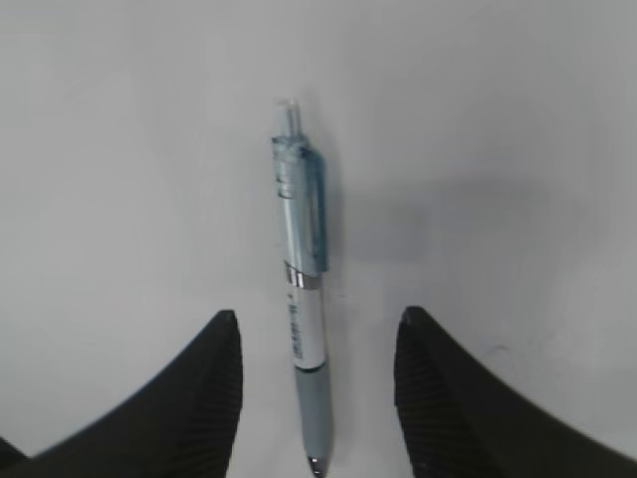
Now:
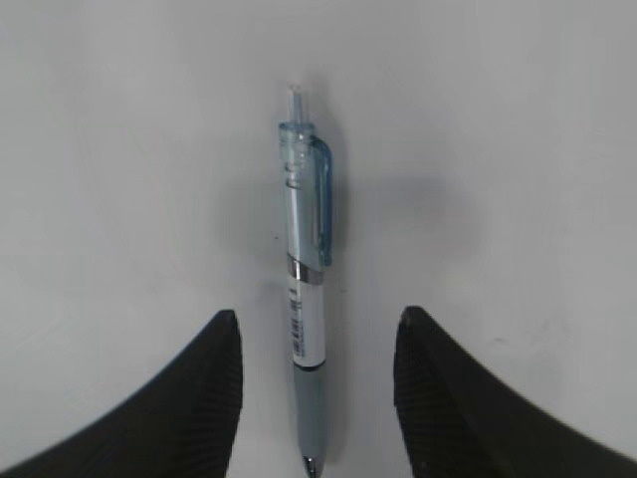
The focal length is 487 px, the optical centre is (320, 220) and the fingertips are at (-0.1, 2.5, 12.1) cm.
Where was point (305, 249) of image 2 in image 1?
[299, 256]
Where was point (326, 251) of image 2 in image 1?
[322, 258]
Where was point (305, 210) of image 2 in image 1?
[298, 219]
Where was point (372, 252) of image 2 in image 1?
[368, 259]
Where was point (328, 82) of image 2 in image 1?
[320, 94]
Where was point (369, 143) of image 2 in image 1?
[360, 154]
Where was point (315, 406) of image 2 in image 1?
[314, 407]
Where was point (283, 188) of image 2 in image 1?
[276, 198]
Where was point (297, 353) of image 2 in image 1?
[296, 355]
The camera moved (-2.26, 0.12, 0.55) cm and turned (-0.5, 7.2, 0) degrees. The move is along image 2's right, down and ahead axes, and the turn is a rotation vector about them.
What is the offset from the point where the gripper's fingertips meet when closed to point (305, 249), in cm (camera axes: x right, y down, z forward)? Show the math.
In image 1: (299, 256)
Lens distortion: small
With the camera's turn undone = (299, 256) rotated by (0.5, -7.2, 0) degrees = (237, 252)
Parallax in x = 237 - 305 = -68 px
Pixels from centre = 237 - 320 = -83 px
Depth = (focal length · move right - pixels from centre · move ahead) / parallax = (487 · (-2.26) - (-83) · 0.55) / (-68) = (-1100.62 - (-45.65)) / (-68) = -1054.97 / (-68) = 15.5 cm
Right of the camera = (x - centre x) · depth / focal length = (305 - 320) · 15.5 / 487 = -0.5 cm
Down from the camera = (y - centre y) · depth / focal length = (249 - 220) · 15.5 / 487 = 0.9 cm
From the fingertips = (right, down, depth) - fingertips = (-0.5, 0.9, 15.5) - (-0.1, 2.5, 12.1) = (-0.4, -1.6, 3.4) cm
If I closed now, would that point be between the fingertips? no
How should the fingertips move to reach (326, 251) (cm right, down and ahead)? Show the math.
In image 1: (322, 258)
Lens distortion: small
With the camera's turn undone = (322, 258) rotated by (0.5, -7.2, 0) degrees = (261, 254)
Parallax in x = 261 - 326 = -65 px
Pixels from centre = 261 - 320 = -59 px
Depth = (focal length · move right - pixels from centre · move ahead) / parallax = (487 · (-2.26) - (-59) · 0.55) / (-65) = (-1100.62 - (-32.45)) / (-65) = -1068.17 / (-65) = 16.4 cm
Right of the camera = (x - centre x) · depth / focal length = (326 - 320) · 16.4 / 487 = 0.2 cm
Down from the camera = (y - centre y) · depth / focal length = (251 - 220) · 16.4 / 487 = 1.0 cm
From the fingertips = (right, down, depth) - fingertips = (0.2, 1.0, 16.4) - (-0.1, 2.5, 12.1) = (0.3, -1.5, 4.3) cm
If I closed now, would that point be between the fingertips? no
